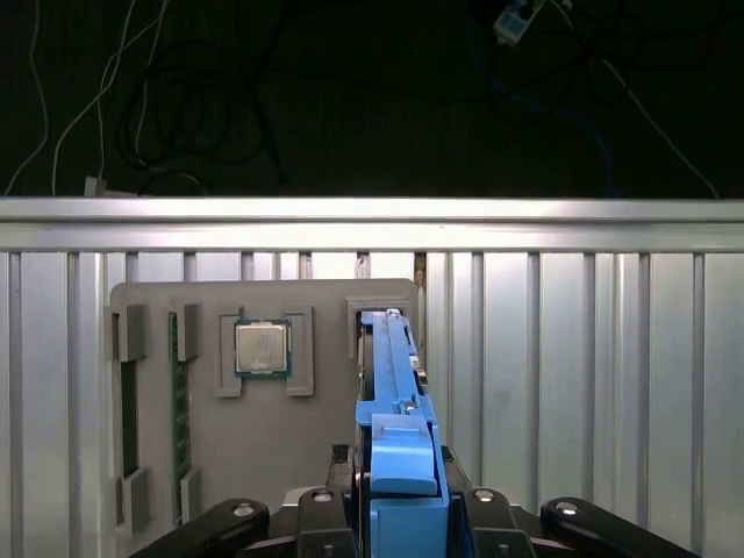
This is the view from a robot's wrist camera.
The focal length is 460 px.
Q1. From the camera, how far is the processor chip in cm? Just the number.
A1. 29.6

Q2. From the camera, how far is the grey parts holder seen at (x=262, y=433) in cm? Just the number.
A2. 30.9

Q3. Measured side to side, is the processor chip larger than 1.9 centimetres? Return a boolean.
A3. true

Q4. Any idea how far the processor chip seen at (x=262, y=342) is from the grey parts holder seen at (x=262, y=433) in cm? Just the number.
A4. 6.4

